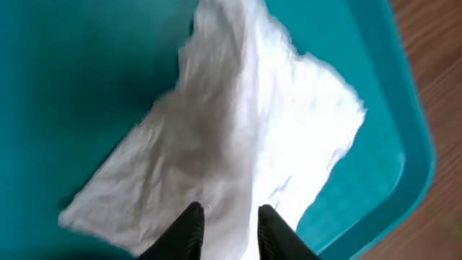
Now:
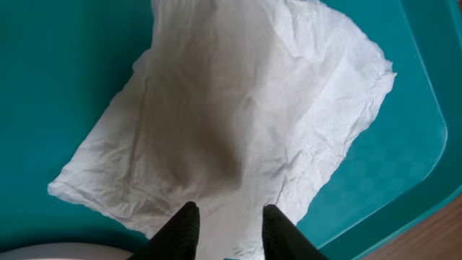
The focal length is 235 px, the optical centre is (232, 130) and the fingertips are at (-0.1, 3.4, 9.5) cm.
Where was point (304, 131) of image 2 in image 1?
[295, 159]
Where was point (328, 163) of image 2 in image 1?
[314, 185]
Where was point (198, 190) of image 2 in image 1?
[206, 214]
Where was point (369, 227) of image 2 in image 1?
[347, 241]
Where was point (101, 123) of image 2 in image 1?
[116, 153]
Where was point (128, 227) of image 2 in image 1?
[135, 253]
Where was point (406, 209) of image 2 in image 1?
[376, 222]
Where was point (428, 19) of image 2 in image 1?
[387, 70]
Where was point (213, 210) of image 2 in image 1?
[218, 236]
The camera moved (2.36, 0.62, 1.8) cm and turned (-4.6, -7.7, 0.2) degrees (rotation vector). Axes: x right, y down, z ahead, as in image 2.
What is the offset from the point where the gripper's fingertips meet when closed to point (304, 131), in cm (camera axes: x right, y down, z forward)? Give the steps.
Match in image 1: (295, 159)
Lens distortion: small
Corrected for the turn = (295, 159) rotated by (4.6, 7.7, -0.2) degrees = (330, 141)
Shift in x = 330 − 304 = 26 px
Pixels from centre = 330 − 232 = 98 px
Depth = (focal length × move right − pixels from centre × move ahead) / shift = (235 × 2.36 − 98 × 1.8) / 26 = (554.6 − 176.4) / 26 = 378.2 / 26 = 14.5 cm
Right of the camera = (x − centre x) × depth / focal length = (304 − 232) × 14.5 / 235 = 4.4 cm
Down from the camera = (y − centre y) × depth / focal length = (131 − 130) × 14.5 / 235 = 0.1 cm
Offset = (right, down, depth) − fingertips = (4.4, 0.1, 14.5) − (-0.1, 3.4, 9.5) = (4.5, -3.3, 5.0) cm
Between the fingers? no
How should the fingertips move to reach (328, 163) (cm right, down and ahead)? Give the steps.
Match in image 1: (314, 185)
Lens distortion: small
Corrected for the turn = (314, 185) rotated by (4.6, 7.7, -0.2) degrees = (350, 168)
Shift in x = 350 − 328 = 22 px
Pixels from centre = 350 − 232 = 118 px
Depth = (focal length × move right − pixels from centre × move ahead) / shift = (235 × 2.36 − 118 × 1.8) / 22 = (554.6 − 212.4) / 22 = 342.2 / 22 = 15.6 cm
Right of the camera = (x − centre x) × depth / focal length = (328 − 232) × 15.6 / 235 = 6.4 cm
Down from the camera = (y − centre y) × depth / focal length = (163 − 130) × 15.6 / 235 = 2.2 cm
Offset = (right, down, depth) − fingertips = (6.4, 2.2, 15.6) − (-0.1, 3.4, 9.5) = (6.5, -1.2, 6.1) cm
Between the fingers? no
